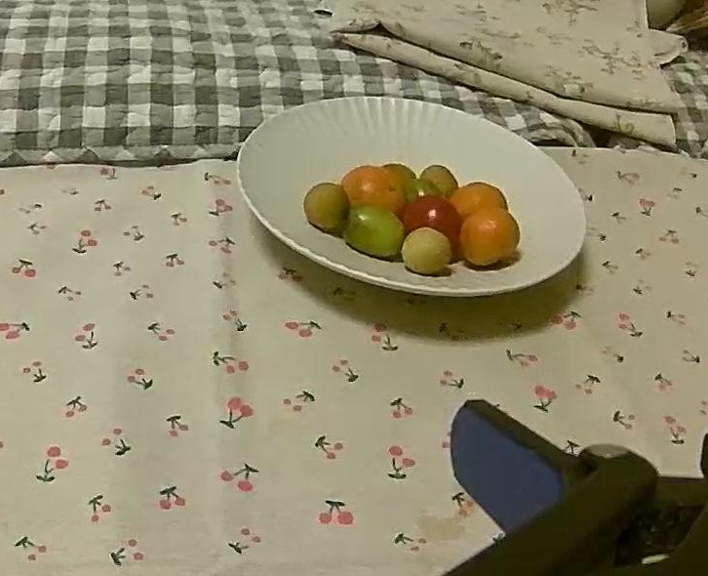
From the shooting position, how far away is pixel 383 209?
1.317ft

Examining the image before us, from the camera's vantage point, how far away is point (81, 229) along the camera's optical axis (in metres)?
0.409

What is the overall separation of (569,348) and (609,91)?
270 mm

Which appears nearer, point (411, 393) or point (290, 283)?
point (411, 393)

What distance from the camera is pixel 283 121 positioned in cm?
46.8

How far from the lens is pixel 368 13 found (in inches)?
21.50

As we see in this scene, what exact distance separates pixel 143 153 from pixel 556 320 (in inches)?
11.16

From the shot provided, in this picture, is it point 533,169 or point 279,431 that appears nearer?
point 279,431

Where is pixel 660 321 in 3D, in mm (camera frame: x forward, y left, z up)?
(417, -189, -23)

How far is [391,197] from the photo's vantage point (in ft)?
1.371

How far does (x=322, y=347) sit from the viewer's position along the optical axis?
1.206 ft

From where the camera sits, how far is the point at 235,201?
447mm

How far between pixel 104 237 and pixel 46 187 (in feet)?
0.234

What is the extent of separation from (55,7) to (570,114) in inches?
16.59

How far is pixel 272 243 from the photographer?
423mm

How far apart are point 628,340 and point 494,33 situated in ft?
1.092

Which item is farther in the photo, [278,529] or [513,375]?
[513,375]

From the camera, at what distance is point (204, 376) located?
0.338 m

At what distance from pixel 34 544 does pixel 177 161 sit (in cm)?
28.8

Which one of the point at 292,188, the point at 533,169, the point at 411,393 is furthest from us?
the point at 533,169

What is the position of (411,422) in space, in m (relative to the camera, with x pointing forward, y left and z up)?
(0.339, -0.028, -0.063)

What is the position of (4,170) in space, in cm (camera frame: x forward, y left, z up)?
(44.0, 23.2, 7.8)

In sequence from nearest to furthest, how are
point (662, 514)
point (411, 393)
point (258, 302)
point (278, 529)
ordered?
point (662, 514)
point (278, 529)
point (411, 393)
point (258, 302)
